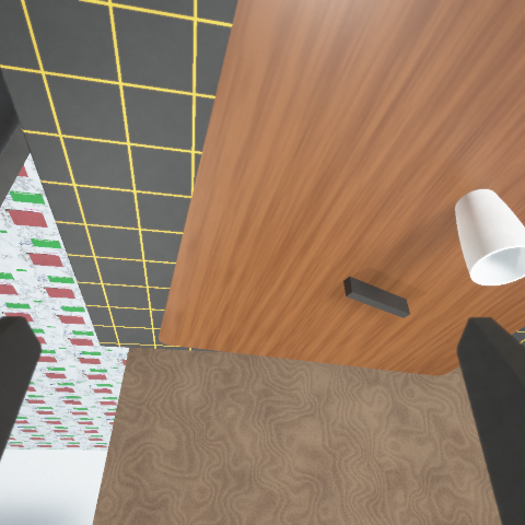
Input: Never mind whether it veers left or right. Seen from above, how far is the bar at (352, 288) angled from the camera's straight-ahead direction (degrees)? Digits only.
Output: 57
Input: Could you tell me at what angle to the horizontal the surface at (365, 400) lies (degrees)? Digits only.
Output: 90
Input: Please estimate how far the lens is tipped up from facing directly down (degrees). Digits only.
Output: 52
